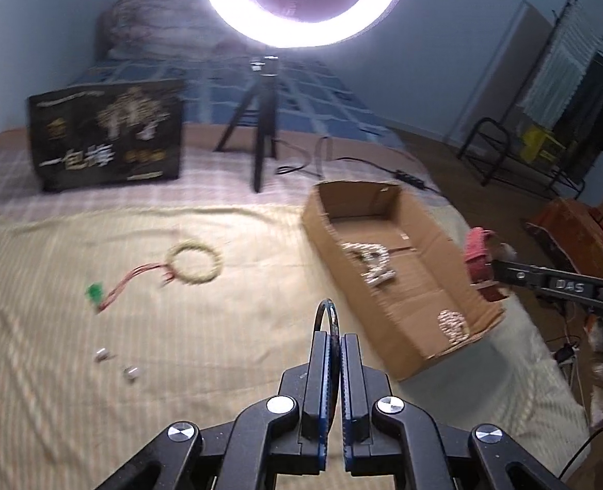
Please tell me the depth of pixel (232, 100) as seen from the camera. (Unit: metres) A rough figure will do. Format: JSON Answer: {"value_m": 0.76}
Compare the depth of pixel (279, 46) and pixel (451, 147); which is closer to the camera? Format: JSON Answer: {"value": "pixel (279, 46)"}
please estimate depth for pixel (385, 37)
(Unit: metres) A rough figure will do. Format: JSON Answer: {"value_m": 1.50}
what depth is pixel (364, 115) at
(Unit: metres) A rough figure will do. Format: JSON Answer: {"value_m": 0.96}
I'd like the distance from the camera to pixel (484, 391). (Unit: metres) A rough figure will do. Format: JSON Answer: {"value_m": 0.31}
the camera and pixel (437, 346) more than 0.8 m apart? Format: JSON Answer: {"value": false}
